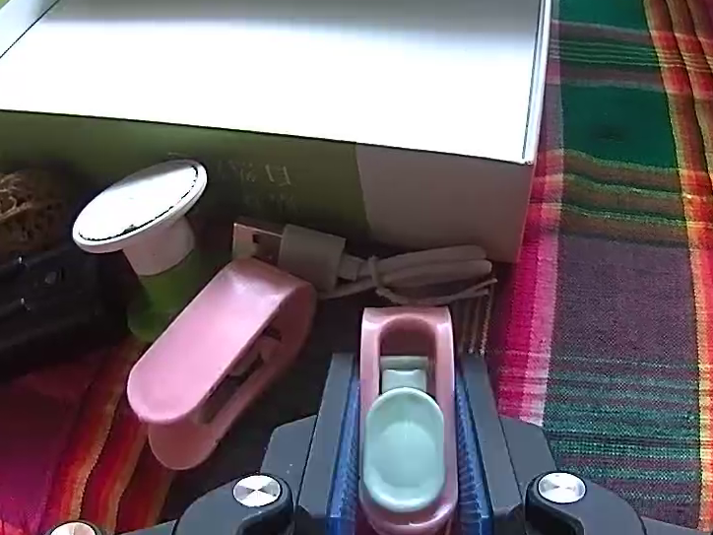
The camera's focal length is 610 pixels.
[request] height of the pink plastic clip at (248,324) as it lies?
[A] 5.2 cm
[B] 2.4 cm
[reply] B
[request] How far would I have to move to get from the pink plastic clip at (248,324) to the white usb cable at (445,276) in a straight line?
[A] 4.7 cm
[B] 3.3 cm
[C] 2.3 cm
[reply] A
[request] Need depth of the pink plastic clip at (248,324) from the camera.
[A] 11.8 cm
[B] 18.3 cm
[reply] A
